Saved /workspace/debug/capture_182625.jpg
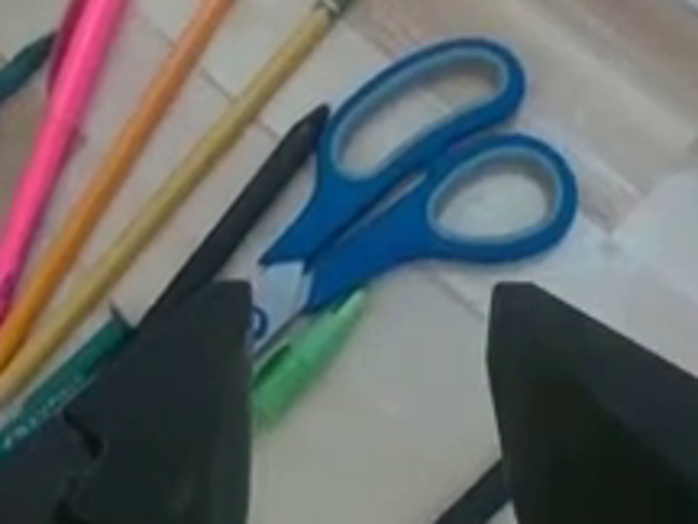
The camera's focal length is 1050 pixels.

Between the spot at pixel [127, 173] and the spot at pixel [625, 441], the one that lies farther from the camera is the spot at pixel [127, 173].
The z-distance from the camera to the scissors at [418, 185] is three hundred twenty-six millimetres.
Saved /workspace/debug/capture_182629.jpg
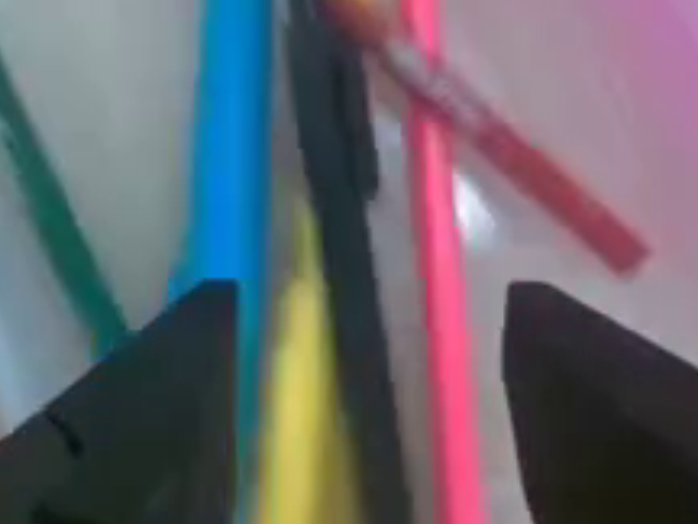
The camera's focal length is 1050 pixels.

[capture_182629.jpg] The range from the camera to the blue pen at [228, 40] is one hundred ninety millimetres.
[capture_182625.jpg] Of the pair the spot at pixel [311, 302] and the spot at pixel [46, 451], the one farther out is the spot at pixel [311, 302].
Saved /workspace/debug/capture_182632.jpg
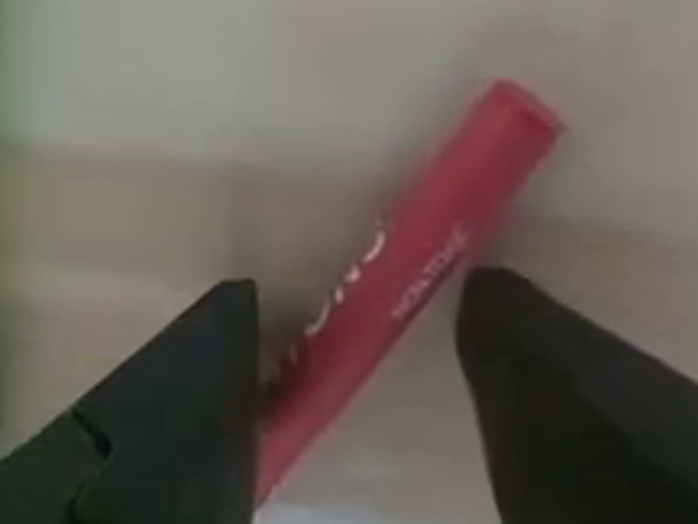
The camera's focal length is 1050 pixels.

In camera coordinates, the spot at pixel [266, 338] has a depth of one hundred six millimetres.
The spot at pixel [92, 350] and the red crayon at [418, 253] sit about thirty-six millimetres from each other.
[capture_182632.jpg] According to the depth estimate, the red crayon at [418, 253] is ninety-seven millimetres from the camera.
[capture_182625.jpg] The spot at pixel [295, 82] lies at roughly three hundred forty-six millimetres from the camera.
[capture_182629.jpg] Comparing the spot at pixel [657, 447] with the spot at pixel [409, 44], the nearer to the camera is the spot at pixel [657, 447].
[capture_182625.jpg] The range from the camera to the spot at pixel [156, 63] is three hundred fifty-two millimetres.
